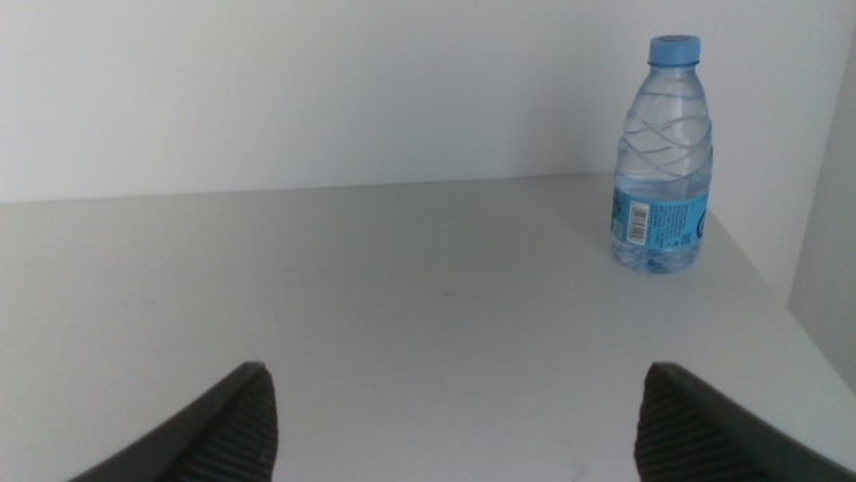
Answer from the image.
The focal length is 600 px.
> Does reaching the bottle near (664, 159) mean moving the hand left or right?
right
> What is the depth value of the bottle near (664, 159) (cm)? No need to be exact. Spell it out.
forty-one centimetres
